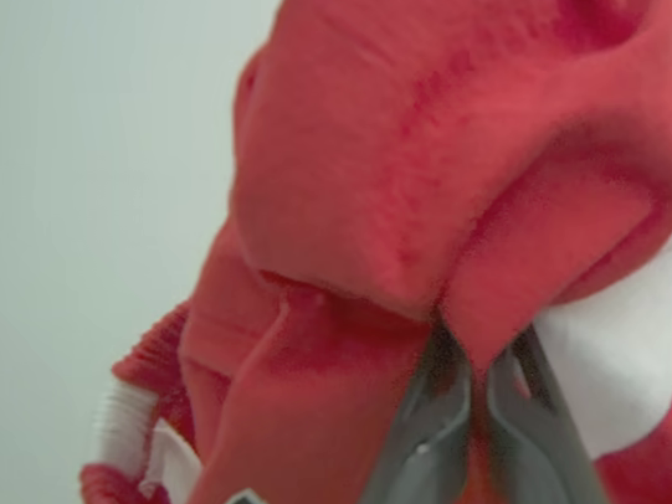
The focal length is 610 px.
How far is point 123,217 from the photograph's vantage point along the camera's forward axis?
535 millimetres

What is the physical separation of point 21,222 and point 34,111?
0.08m

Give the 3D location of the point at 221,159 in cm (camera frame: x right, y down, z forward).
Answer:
(-9.5, -7.9, 56.9)

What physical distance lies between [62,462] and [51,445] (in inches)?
0.71

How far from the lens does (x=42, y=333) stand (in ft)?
1.69

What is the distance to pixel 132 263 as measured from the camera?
0.54 metres

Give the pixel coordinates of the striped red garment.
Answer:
(470,118)

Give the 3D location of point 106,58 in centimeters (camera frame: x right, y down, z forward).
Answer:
(-16.8, -14.4, 51.3)

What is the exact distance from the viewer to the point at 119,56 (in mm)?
517

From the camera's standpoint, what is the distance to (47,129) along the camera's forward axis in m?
0.50

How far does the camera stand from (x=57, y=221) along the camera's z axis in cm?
51.1

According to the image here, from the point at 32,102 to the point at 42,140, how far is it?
0.03 meters

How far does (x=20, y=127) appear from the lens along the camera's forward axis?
1.610ft

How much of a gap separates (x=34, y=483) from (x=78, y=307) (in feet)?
0.48

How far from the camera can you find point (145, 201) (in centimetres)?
54.2
